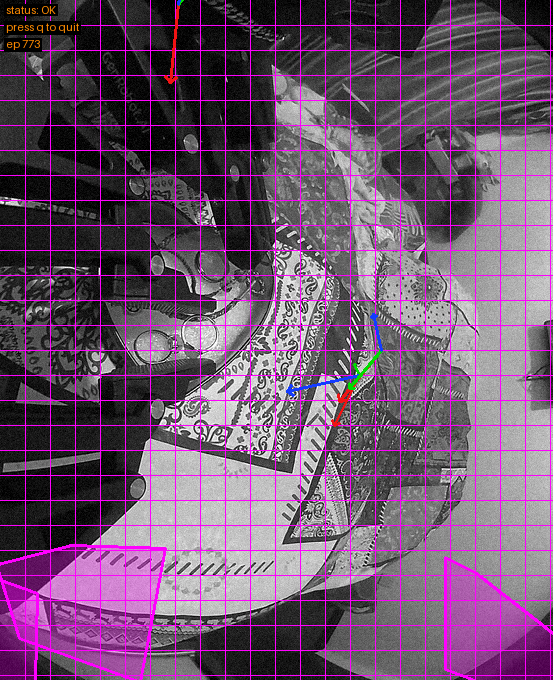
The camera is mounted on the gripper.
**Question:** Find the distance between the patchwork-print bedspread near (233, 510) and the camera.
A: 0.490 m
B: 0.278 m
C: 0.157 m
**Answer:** C: 0.157 m

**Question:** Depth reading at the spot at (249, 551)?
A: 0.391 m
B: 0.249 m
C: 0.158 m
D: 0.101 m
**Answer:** C: 0.158 m

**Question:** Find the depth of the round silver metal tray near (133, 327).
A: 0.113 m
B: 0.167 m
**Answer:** A: 0.113 m

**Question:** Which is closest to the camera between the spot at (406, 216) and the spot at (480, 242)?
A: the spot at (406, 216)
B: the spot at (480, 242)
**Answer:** A: the spot at (406, 216)

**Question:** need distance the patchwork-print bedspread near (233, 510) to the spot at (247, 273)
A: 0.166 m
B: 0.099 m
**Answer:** A: 0.166 m

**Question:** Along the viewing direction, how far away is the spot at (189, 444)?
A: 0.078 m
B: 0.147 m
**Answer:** B: 0.147 m

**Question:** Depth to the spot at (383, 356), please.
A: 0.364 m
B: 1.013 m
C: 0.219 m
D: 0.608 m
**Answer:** A: 0.364 m

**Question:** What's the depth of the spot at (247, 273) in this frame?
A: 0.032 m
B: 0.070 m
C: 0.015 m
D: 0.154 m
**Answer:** D: 0.154 m

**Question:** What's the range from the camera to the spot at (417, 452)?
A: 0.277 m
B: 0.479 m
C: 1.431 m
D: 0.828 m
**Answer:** B: 0.479 m

